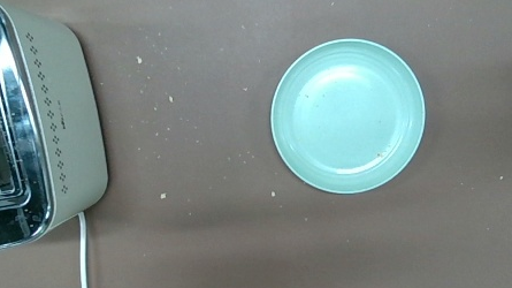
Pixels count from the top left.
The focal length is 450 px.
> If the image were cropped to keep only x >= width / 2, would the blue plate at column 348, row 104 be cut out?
No
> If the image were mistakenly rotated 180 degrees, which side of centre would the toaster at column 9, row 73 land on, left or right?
Right
